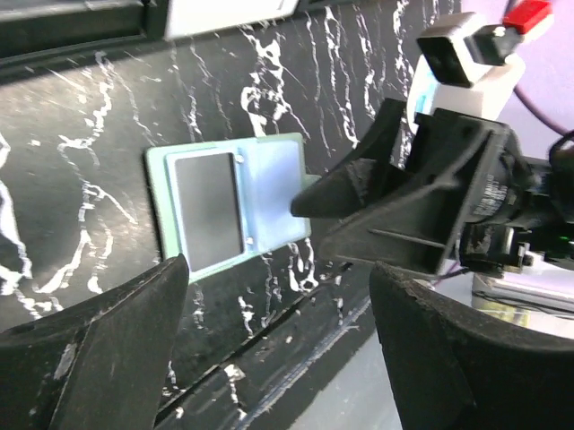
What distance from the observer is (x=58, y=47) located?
17.3 cm

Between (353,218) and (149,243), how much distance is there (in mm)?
143

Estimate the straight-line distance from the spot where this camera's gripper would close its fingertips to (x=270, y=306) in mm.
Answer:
203

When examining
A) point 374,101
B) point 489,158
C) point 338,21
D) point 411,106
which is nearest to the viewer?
point 489,158

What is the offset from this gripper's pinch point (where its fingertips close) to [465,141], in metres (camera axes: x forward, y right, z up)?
(0.048, 0.107, 0.062)

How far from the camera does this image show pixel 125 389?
8.8 centimetres

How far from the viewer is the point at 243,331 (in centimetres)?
31.9

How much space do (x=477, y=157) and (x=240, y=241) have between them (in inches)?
7.23

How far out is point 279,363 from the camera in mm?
361

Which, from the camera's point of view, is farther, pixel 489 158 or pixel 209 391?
pixel 209 391

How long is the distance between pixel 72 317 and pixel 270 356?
0.299 m

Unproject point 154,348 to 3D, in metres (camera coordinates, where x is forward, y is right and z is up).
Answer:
(0.107, -0.039, -0.040)

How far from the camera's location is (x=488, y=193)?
23.9cm

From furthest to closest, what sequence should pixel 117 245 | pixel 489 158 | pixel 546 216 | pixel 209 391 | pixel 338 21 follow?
pixel 338 21
pixel 209 391
pixel 546 216
pixel 117 245
pixel 489 158

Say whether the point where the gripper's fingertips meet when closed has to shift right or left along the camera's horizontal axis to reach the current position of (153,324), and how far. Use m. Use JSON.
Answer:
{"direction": "left", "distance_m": 0.037}

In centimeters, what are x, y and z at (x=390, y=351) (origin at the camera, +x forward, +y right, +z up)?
(11.2, 3.5, -4.3)

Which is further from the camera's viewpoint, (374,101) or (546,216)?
(374,101)

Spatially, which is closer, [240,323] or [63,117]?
[63,117]

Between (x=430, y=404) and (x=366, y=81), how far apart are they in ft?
1.328

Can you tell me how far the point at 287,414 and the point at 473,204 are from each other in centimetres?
29.3

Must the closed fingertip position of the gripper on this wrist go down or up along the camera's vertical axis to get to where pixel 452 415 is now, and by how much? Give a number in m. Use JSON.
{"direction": "down", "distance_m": 0.023}

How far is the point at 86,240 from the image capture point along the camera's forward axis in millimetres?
219

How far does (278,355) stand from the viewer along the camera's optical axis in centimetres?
36.0

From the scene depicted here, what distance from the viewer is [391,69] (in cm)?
46.1

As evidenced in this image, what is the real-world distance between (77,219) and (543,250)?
350 mm

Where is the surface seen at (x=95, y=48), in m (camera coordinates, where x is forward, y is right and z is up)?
(0.187, -0.100, 0.091)

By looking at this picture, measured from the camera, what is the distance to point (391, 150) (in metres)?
0.277
